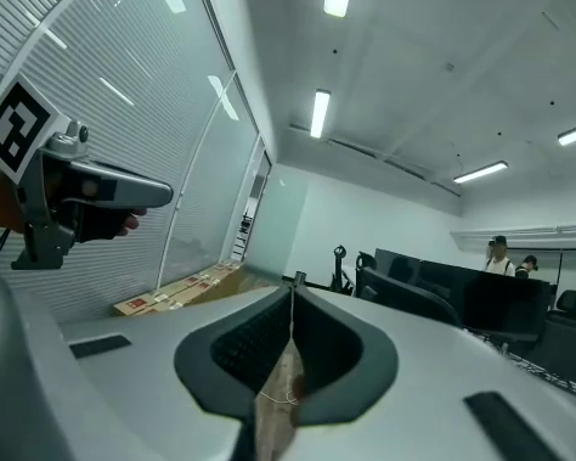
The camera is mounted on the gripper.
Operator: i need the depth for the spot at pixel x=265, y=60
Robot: About 64.9 in from the camera.
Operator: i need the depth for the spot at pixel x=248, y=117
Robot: About 76.5 in from the camera.
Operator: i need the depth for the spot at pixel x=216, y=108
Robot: About 50.3 in from the camera.
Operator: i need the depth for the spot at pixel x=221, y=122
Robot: About 57.1 in from the camera.
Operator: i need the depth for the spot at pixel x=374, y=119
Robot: About 117.8 in from the camera.
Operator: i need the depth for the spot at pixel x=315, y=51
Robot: About 76.4 in from the camera.
